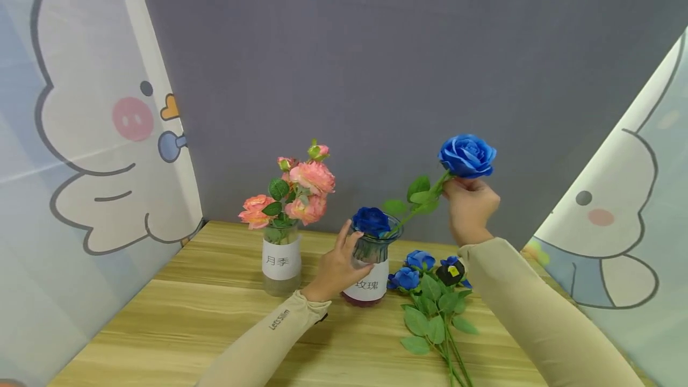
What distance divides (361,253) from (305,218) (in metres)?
0.138

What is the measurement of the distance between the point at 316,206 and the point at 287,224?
0.066m

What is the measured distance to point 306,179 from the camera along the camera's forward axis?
0.369 meters

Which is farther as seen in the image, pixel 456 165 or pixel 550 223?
pixel 550 223

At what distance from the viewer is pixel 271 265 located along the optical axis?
1.579ft

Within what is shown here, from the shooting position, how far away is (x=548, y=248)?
0.684 meters

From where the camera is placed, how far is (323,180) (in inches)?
14.74

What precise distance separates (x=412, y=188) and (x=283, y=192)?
0.221m

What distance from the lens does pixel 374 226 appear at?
1.386 feet

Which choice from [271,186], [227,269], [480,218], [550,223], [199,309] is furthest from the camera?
[550,223]

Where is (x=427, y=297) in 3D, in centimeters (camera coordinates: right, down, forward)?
(17.8, 25.0, 52.7)

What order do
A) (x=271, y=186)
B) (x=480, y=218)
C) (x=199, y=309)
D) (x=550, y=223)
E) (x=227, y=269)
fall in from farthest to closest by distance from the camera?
(x=550, y=223) → (x=227, y=269) → (x=199, y=309) → (x=271, y=186) → (x=480, y=218)

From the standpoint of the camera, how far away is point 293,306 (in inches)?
14.53

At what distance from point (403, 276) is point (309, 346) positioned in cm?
24.8

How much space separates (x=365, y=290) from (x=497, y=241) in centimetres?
28.4

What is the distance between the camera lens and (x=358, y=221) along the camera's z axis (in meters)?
0.421

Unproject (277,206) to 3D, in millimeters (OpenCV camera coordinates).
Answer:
(-120, 26, 420)

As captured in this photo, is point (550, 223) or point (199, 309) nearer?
point (199, 309)

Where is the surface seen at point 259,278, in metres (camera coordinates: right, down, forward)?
(-0.199, 0.216, 0.555)

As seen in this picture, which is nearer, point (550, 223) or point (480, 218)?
point (480, 218)

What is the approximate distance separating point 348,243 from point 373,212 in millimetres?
73

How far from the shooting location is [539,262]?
2.333ft

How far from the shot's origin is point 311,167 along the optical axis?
14.70 inches
